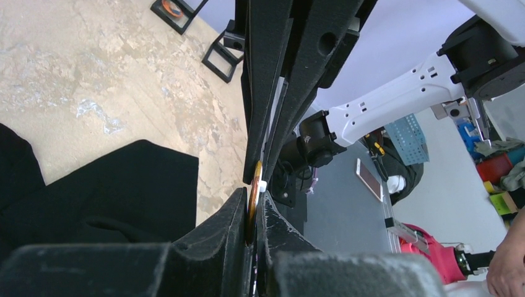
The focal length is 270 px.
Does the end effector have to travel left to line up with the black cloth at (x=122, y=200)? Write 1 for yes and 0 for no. 1
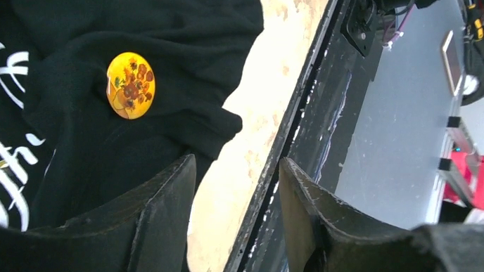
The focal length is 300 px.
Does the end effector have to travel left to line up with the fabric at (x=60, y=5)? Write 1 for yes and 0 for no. 1
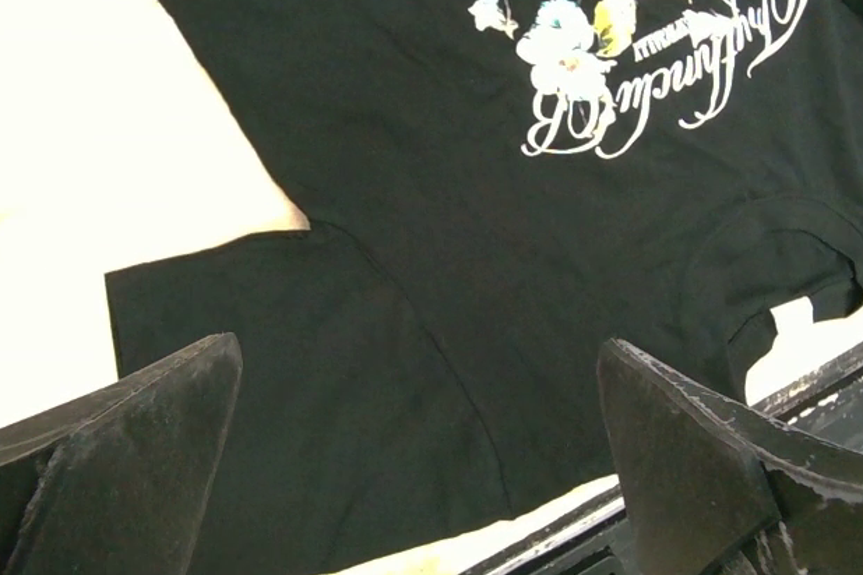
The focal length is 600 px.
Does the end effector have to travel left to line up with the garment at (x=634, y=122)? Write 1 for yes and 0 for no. 0
